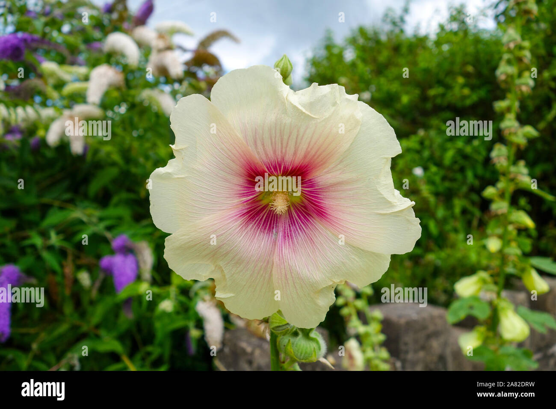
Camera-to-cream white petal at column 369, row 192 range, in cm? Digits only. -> 20.4
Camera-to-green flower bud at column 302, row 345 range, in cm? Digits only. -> 20.1
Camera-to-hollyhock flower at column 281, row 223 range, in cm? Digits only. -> 22.0
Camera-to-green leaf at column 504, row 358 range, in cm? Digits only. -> 45.0
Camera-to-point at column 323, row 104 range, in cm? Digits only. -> 20.5
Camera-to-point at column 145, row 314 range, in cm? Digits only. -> 48.6
